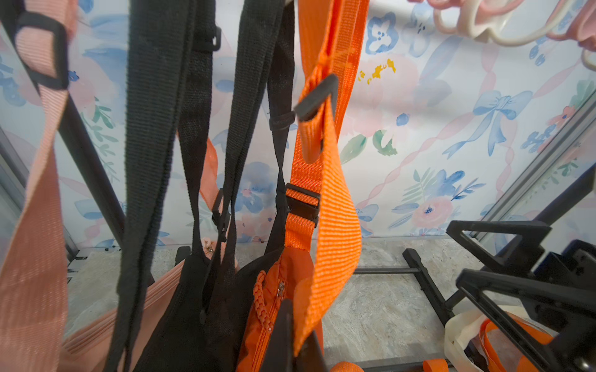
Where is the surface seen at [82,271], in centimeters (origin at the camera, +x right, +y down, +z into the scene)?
(-42.9, 15.6, 42.2)

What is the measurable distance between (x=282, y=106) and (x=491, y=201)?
2.633ft

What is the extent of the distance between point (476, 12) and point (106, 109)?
46.5 centimetres

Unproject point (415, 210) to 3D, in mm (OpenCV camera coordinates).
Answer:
(370, 61, 631)

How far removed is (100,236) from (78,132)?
1.409 feet

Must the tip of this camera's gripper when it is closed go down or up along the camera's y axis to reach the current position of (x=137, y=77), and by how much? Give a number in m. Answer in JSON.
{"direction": "up", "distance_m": 0.094}

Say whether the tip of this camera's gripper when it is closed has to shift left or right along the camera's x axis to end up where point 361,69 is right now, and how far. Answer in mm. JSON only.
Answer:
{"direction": "right", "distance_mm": 124}

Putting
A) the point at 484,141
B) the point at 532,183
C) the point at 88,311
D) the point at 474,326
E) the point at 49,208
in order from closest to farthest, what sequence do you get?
1. the point at 49,208
2. the point at 88,311
3. the point at 474,326
4. the point at 484,141
5. the point at 532,183

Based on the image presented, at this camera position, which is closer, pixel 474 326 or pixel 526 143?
pixel 474 326

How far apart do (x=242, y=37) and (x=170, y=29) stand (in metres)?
0.062

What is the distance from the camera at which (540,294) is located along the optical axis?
132 millimetres

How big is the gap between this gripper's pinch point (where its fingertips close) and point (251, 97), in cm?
12.2

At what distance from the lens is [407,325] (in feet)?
1.469

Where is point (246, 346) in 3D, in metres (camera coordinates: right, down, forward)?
(-0.062, 0.192, 0.272)

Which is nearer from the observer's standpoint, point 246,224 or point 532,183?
point 246,224

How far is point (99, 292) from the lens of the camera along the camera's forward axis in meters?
0.398

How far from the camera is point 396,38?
1.191ft

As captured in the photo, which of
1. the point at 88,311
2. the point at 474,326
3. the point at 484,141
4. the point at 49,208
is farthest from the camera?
the point at 484,141

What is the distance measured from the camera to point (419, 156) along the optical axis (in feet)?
1.699

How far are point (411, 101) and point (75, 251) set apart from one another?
0.791 meters

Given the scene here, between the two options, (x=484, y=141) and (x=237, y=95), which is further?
(x=484, y=141)

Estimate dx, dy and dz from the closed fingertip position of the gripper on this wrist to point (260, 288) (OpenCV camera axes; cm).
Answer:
(-5.0, 8.9, 21.9)

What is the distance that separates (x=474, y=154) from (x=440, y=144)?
0.400 ft

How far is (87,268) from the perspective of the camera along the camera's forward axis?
427mm

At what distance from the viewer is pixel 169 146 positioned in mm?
92

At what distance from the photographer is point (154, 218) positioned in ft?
0.311

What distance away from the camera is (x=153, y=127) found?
0.296 ft
